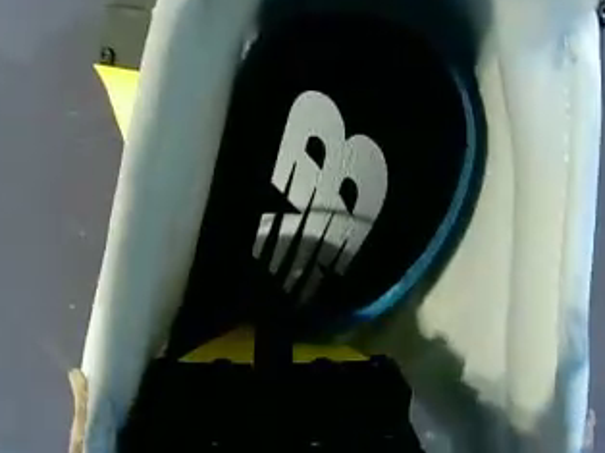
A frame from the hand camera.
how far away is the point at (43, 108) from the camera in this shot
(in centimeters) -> 14.0
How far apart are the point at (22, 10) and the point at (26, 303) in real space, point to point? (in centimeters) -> 13.6
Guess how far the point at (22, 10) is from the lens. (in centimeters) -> 13.7
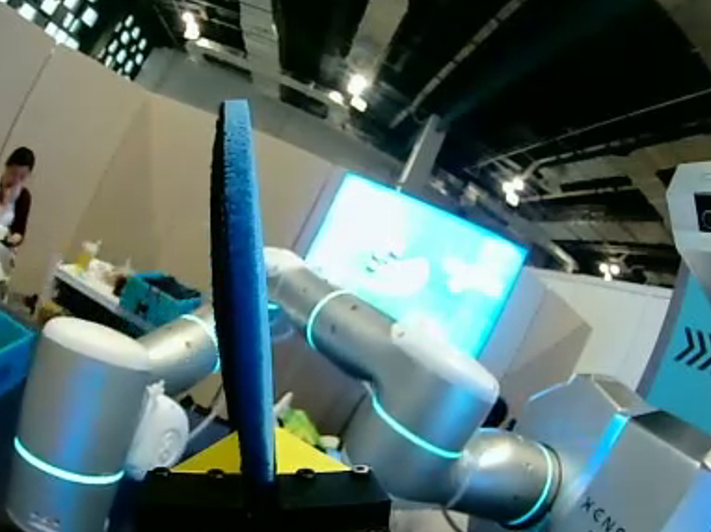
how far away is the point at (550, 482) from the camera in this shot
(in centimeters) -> 42.0
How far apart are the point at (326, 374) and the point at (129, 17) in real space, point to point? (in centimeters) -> 737.3
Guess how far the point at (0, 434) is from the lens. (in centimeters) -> 46.1
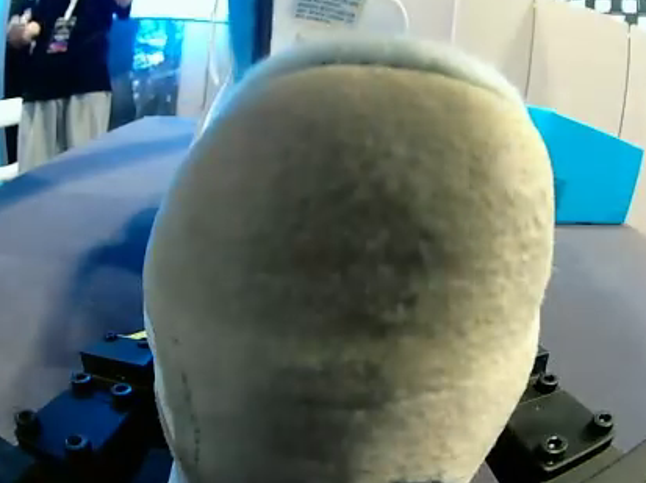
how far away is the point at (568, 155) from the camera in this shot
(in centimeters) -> 32.2
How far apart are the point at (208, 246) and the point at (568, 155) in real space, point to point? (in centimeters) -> 43.9
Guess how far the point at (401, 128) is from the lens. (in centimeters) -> 4.5
